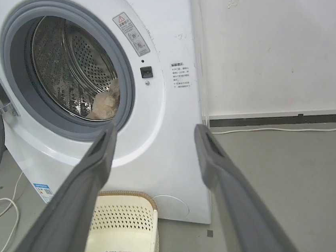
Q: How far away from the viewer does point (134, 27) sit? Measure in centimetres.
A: ~33.1cm
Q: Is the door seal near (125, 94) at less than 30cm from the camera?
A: No
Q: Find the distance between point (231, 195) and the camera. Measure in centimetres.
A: ~7.6cm
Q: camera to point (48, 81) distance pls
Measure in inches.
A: ~21.7in
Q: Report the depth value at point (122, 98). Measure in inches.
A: ~16.2in
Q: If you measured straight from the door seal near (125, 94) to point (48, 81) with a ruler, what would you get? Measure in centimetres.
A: ~31.4cm
